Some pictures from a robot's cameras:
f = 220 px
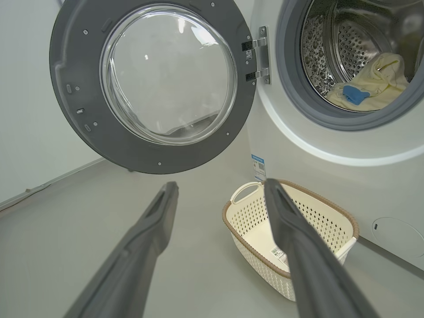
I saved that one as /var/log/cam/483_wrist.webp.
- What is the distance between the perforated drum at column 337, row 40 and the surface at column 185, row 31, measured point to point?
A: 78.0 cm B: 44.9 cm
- B
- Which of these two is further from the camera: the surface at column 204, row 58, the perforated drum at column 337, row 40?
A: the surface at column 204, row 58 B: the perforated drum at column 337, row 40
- B
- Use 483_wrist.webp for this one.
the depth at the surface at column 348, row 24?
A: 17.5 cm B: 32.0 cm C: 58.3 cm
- C
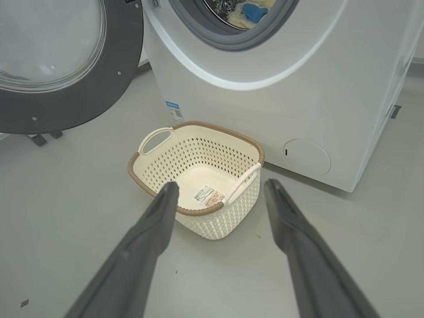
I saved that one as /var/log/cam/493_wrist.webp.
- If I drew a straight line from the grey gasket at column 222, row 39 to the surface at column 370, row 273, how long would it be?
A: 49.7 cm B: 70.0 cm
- A
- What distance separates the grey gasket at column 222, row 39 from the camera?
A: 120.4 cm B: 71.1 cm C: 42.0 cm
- C
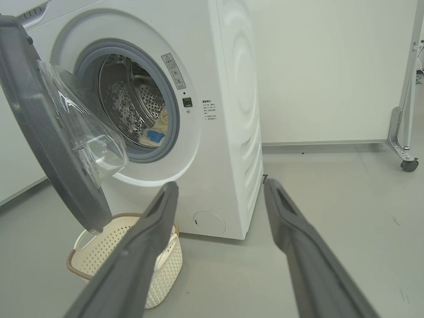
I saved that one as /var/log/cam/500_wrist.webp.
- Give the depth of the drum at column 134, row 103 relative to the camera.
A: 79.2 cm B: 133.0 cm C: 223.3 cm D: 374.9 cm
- A
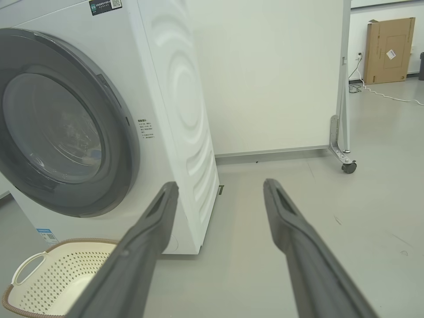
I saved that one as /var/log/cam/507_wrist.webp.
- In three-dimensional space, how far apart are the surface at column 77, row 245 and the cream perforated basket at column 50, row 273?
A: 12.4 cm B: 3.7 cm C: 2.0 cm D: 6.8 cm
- A
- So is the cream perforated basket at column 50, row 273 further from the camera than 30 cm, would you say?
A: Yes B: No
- A
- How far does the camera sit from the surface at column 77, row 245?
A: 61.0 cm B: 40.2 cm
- A
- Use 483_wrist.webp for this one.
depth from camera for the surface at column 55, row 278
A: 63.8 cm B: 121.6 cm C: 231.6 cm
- A
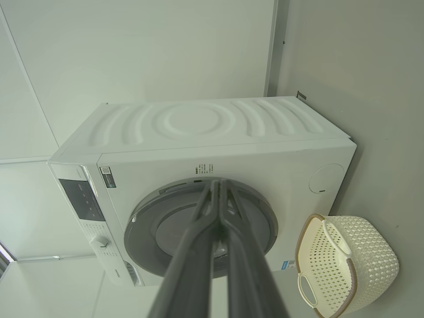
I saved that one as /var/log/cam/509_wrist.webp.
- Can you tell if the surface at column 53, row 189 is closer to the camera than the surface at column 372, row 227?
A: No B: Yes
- A
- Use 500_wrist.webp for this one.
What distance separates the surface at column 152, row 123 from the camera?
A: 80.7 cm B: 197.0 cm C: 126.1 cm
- A
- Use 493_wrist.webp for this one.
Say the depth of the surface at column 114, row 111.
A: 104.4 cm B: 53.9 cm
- A
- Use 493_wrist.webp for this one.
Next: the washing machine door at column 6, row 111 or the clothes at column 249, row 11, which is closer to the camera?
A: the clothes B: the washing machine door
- B
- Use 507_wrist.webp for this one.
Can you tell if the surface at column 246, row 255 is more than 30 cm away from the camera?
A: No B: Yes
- B
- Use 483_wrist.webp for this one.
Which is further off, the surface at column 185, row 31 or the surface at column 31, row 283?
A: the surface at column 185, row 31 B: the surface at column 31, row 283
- B
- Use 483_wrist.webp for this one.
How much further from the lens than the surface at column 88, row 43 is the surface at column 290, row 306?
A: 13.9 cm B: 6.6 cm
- B
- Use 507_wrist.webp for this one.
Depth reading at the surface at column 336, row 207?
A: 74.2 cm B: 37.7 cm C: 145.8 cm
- A
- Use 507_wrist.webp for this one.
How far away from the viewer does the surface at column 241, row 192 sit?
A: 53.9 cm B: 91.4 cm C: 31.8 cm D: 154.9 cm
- B
